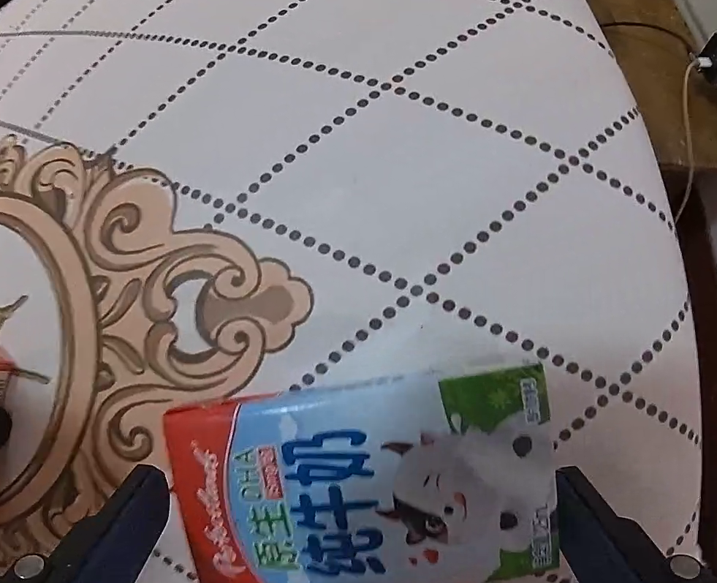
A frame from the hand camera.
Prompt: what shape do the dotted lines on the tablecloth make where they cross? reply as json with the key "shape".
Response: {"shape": "diamond"}

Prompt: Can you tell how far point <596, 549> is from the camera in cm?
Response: approximately 7.4 cm

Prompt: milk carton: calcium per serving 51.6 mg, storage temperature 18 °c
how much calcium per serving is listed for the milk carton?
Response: it's listed at 51.6 mg of calcium per serving.

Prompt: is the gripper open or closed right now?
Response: open, around the carton

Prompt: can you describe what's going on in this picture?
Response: a gripper is reaching down over a table covered with a white cloth that has dotted diagonal lines and an ornate tan design. between its dark fingers is a blue, red and green carton with chinese writing and a cartoon cow. a bit of brown surface and a pale cable show at the upper right.

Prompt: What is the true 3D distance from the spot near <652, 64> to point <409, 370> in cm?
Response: approximately 45.9 cm

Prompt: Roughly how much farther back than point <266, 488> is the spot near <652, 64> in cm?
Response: approximately 26.3 cm

